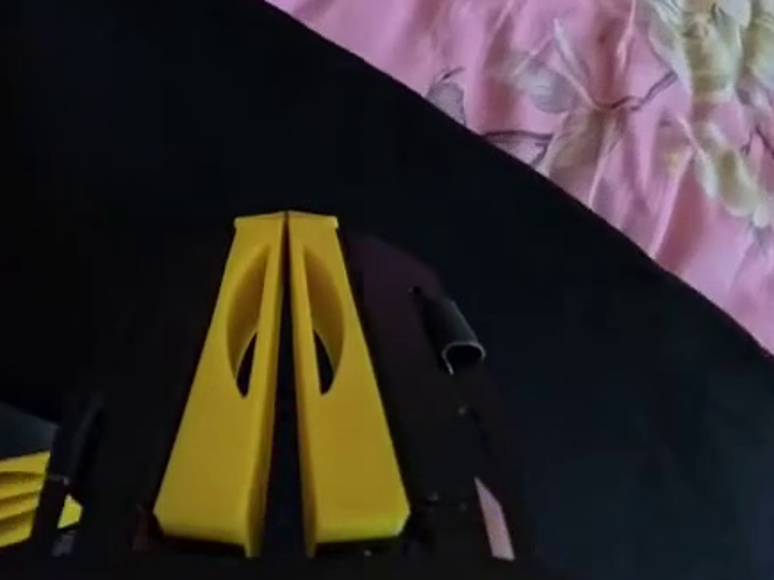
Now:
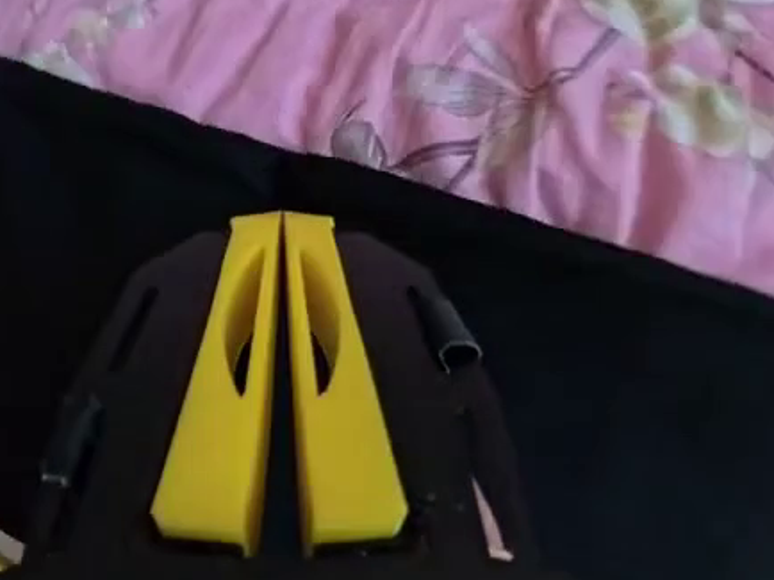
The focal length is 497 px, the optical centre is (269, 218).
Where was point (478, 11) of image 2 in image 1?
[564, 11]
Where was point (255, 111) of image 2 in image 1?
[348, 33]
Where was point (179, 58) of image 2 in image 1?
out of view
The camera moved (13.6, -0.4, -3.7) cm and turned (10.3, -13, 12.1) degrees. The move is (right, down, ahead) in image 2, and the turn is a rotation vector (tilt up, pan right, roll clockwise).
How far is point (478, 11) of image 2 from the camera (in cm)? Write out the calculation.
In image 1: (564, 11)
Lens distortion: too large to triangulate
Depth ≈ 39.1 cm
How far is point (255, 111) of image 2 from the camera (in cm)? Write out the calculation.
In image 1: (348, 33)
Lens distortion: small
Without the rotation = (348, 33) rotated by (-10.3, 13, -12.1) degrees = (429, 98)
Disparity in x = 429 − 255 = 174 px
Pixels from centre = 429 − 269 = 160 px
Depth = (focal length × move right − pixels from centre × move ahead) ÷ disparity = (497 × 13.6 − 160 × (-3.7)) ÷ 174 = (6759.2 − (-592)) ÷ 174 = 7351.2 ÷ 174 = 42.2 cm
